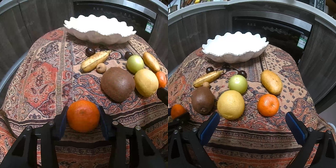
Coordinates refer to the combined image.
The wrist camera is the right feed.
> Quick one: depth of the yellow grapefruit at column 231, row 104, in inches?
Roughly 5.1 inches.
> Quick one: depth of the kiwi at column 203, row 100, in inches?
Roughly 5.3 inches.
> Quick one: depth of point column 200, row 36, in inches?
Roughly 16.3 inches.
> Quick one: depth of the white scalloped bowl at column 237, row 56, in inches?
Roughly 9.1 inches.
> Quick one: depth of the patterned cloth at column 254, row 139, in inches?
Roughly 5.1 inches.
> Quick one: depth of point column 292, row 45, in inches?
Roughly 16.2 inches.
